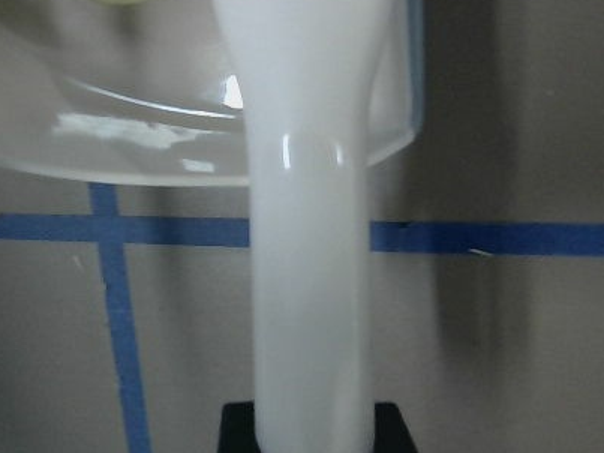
Prompt: what depth is the point at (x=327, y=305) at
Give it in m. Round it.
Response: 0.13

Prompt: How far is the point at (x=534, y=69) to the point at (x=327, y=305), in m? Round it.
Response: 0.10

Prompt: Please tell me the depth of the point at (x=44, y=81) as seen from the camera. Give it in m. Round it.
Response: 0.21

